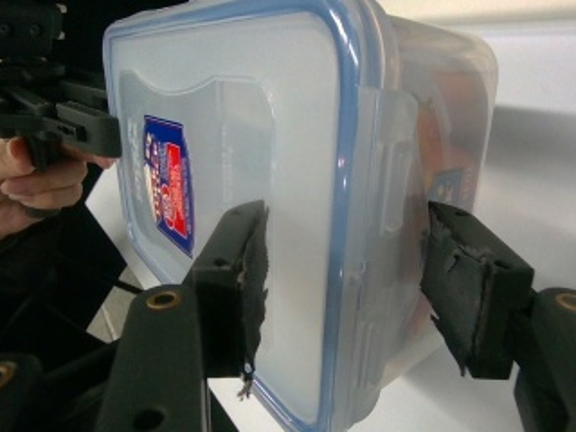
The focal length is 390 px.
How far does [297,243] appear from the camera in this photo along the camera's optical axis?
9.7cm

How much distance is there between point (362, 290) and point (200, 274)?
3.7 centimetres

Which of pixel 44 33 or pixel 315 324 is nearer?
pixel 315 324

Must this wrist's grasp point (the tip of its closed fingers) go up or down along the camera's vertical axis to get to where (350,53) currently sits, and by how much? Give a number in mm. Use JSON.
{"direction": "up", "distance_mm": 38}

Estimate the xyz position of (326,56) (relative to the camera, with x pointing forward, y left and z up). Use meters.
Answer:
(0.080, -0.008, 0.033)

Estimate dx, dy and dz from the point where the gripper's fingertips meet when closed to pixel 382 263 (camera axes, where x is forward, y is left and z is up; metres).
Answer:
(-0.022, -0.008, -0.005)

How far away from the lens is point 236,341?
76 mm

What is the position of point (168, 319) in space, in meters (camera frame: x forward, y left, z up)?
(0.064, 0.019, -0.017)

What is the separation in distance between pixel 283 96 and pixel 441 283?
58 millimetres

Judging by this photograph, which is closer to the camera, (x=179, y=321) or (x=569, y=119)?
(x=179, y=321)

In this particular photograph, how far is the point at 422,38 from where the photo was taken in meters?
0.094

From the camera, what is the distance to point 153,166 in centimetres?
20.2

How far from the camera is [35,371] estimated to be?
56 mm

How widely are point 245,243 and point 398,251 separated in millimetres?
37

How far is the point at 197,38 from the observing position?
0.451ft

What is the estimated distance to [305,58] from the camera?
0.280 feet

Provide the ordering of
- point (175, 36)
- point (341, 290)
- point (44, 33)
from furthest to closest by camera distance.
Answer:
point (44, 33) > point (175, 36) > point (341, 290)

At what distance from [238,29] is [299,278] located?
0.221 ft

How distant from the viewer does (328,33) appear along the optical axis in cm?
7.9

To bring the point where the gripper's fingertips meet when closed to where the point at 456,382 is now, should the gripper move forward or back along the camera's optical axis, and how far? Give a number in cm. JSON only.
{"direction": "forward", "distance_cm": 5.3}

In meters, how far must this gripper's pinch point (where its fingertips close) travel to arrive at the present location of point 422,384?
0.105

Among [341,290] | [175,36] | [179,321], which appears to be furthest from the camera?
[175,36]

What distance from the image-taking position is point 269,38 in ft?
0.305

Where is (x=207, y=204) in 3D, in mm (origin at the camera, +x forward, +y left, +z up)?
(165, 33, 5)

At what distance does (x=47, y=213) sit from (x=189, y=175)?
209 millimetres

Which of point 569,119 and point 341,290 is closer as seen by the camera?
point 341,290
